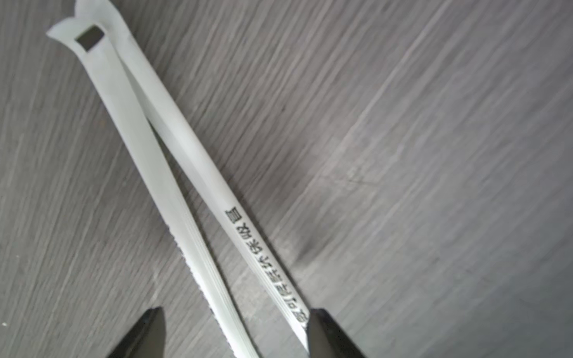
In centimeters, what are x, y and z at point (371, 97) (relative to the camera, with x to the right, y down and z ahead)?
(2.7, -2.5, 9.1)

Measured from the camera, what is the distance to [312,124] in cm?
9.3

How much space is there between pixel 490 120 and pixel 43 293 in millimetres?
197

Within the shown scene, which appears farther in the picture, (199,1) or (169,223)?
(169,223)

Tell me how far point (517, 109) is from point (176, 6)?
113 millimetres

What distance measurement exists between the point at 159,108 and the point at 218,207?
41 mm

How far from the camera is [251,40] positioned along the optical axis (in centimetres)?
8.2

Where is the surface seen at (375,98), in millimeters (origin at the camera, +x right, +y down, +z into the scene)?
(28, -25, 92)

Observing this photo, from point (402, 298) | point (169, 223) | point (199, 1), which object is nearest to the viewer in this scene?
point (199, 1)

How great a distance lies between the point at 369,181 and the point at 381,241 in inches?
0.98

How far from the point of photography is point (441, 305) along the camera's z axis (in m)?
0.124

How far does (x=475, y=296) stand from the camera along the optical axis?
0.123 meters

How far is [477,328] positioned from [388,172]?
0.081 m

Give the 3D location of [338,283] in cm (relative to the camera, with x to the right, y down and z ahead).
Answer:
(2.1, 4.1, 11.7)

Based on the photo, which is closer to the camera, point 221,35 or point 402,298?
point 221,35

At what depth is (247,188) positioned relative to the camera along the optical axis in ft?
0.326

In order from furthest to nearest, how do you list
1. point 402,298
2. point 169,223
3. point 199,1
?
point 402,298
point 169,223
point 199,1

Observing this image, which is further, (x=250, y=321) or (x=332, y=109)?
(x=250, y=321)

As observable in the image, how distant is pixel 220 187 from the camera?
9.8 cm

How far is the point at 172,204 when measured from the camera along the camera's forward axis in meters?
0.099

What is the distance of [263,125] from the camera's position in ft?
0.301

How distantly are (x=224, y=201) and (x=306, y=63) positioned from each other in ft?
0.182

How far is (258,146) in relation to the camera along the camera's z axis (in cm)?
9.4
